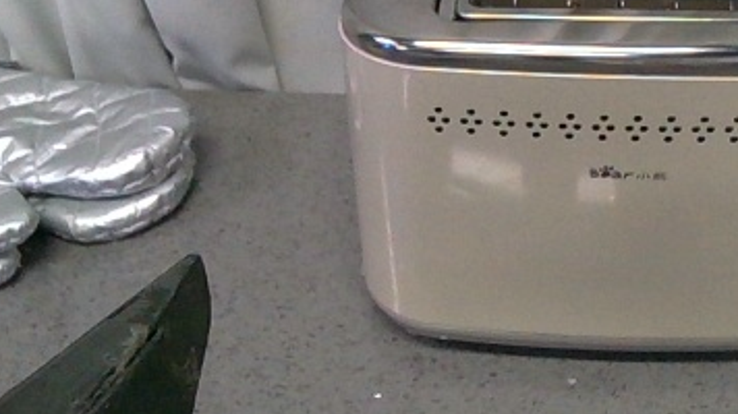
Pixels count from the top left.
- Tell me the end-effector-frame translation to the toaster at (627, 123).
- right: 57 mm, down: 109 mm, forward: 209 mm
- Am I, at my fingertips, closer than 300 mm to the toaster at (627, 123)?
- yep
